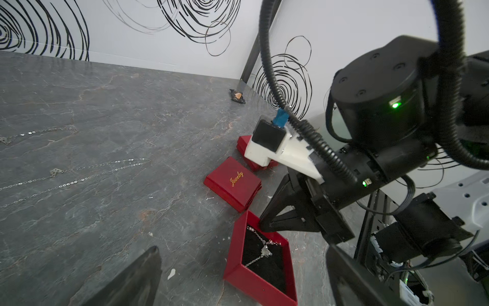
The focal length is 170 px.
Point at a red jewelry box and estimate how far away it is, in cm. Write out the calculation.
Location: (231, 181)
Edges: (216, 168), (253, 198)
Span in the image = sqrt((253 - 216)^2 + (198 - 168)^2) = 48 px
Actual span: about 8.6 cm
Distance from the camera = focal length * actual span / span in the image = 170 * 8.6 / 48 = 30.5 cm
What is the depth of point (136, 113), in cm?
37.1
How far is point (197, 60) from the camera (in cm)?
66.9
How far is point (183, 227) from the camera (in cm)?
24.7
